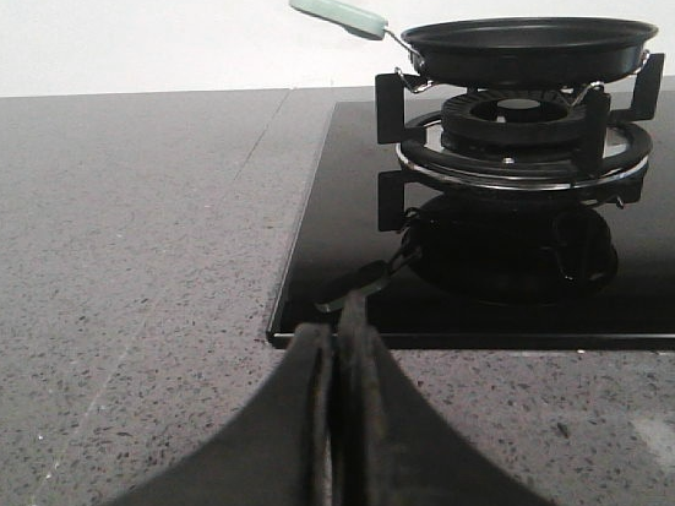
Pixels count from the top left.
[INFO] pixel (x=390, y=15) camera distance: 66.4 cm
[INFO] pixel (x=121, y=284) z distance from camera: 30.6 cm
[INFO] sensor-to-pixel (x=556, y=292) distance: 27.1 cm
[INFO] closest to lens, pixel (x=441, y=360) or pixel (x=409, y=493): pixel (x=409, y=493)
[INFO] farther from lens, pixel (x=120, y=79) or pixel (x=545, y=436): pixel (x=120, y=79)
[INFO] spatial distance pixel (x=121, y=284) to pixel (x=120, y=79): 48.8 cm
